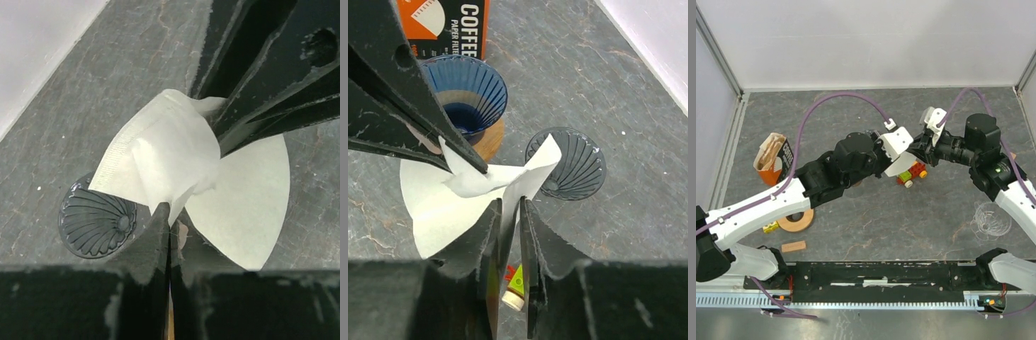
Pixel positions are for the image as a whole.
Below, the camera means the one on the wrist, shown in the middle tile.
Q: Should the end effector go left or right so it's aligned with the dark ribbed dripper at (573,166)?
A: Right.
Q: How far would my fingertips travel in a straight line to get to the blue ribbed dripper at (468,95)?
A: 8.2 inches.
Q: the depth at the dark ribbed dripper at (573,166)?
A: 17.5 inches.
